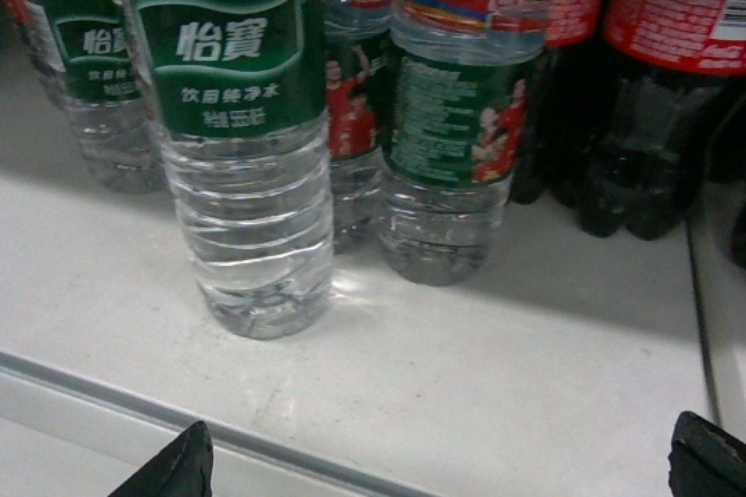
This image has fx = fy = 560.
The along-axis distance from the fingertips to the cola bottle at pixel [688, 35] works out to 0.19 m.
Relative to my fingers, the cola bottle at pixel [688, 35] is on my right.
